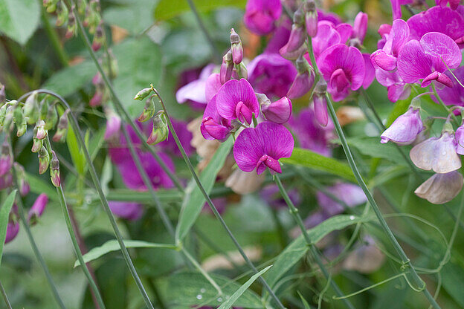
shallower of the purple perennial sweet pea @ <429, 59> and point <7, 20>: The purple perennial sweet pea @ <429, 59>.
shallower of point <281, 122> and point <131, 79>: Point <281, 122>.
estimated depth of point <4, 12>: 0.57 meters.
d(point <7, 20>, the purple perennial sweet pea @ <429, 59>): 0.23 meters.
